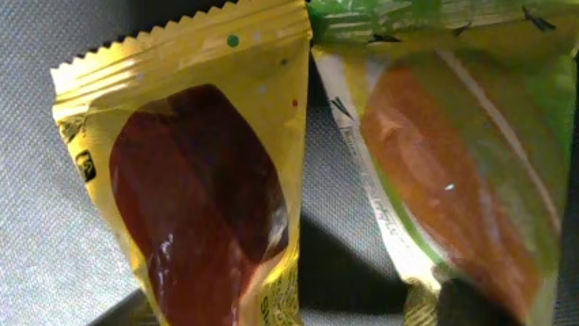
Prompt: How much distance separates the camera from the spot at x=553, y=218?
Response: Approximately 8.2 centimeters.

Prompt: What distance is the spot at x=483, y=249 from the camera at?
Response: Approximately 8.2 centimeters.

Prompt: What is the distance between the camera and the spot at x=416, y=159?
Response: Approximately 8.4 centimeters.

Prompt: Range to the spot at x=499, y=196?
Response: Approximately 8.2 centimeters.

